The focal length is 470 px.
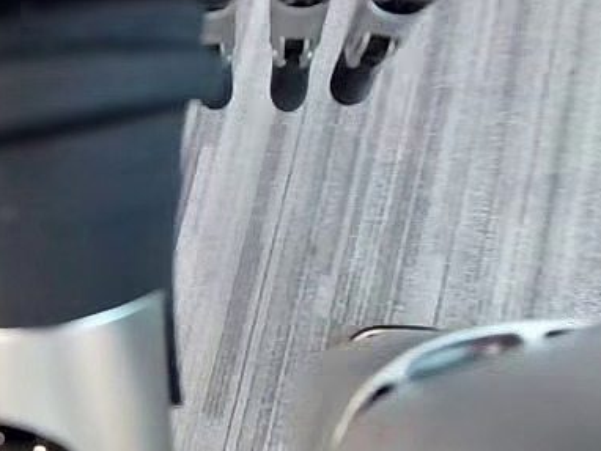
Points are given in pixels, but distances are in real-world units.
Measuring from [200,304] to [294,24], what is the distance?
1.880 feet

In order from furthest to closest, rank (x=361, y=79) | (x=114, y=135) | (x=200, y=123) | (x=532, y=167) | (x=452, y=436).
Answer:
(x=200, y=123)
(x=532, y=167)
(x=361, y=79)
(x=452, y=436)
(x=114, y=135)

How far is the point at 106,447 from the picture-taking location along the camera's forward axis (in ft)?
0.162

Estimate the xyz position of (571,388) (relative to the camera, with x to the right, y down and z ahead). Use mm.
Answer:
(47, 29, 94)

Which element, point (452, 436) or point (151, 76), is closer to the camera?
point (151, 76)

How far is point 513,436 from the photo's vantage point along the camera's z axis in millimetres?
86

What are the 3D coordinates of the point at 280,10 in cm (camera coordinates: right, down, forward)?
(-0.5, -5.4, 11.8)

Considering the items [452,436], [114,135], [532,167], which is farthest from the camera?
[532,167]

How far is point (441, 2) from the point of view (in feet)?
2.212

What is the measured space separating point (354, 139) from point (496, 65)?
18.9 cm

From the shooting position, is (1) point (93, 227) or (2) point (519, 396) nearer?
(1) point (93, 227)

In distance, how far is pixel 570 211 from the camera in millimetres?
598

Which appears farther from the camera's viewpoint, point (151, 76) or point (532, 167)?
point (532, 167)

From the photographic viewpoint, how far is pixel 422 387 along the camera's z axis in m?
0.110

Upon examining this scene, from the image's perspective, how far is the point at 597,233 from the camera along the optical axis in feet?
1.930

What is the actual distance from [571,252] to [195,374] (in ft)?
1.547

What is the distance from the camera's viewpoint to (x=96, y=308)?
50 millimetres

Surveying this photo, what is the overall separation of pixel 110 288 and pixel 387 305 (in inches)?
22.90

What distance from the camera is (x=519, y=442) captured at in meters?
0.084

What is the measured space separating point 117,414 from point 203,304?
0.622m

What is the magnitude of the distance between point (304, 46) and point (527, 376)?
0.103 m

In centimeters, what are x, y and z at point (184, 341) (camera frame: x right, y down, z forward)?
(-16.2, 16.4, 65.0)

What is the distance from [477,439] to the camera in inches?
3.46
